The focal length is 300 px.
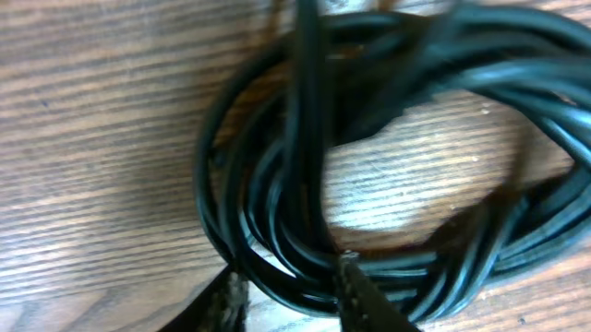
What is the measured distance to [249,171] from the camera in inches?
3.74

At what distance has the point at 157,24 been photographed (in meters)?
0.08

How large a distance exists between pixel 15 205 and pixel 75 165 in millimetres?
27

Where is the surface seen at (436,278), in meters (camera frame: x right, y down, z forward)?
(0.051, 0.041, 0.109)

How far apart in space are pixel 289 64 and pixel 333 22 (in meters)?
0.02

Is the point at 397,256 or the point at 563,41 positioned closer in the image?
the point at 563,41

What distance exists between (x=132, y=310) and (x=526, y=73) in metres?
0.16

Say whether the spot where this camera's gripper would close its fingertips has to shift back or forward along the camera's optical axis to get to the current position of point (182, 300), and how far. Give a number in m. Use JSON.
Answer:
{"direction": "forward", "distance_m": 0.023}

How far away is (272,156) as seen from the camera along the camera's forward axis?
91mm

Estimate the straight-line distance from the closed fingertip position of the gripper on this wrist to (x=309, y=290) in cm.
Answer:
1.8

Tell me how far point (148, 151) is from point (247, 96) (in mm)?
37

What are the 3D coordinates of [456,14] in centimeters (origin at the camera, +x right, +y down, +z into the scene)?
(4.3, -4.1, 7.9)

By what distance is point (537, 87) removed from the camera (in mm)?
82

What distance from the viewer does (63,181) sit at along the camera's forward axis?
9.8 centimetres

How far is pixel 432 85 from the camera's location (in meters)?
0.08

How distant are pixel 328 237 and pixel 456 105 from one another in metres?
0.06

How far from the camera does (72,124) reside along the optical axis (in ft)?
0.30

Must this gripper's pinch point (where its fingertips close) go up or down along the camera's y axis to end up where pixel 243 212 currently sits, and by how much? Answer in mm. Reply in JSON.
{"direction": "up", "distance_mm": 18}

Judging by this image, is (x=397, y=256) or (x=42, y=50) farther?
(x=397, y=256)

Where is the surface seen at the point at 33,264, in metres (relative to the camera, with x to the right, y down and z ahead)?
(-0.097, 0.036, 0.109)

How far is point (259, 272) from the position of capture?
0.10 m

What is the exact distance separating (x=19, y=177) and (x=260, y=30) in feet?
0.30

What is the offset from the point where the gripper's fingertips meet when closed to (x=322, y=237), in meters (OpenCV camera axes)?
(0.010, -0.009, 0.008)

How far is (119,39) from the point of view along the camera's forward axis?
0.274 ft
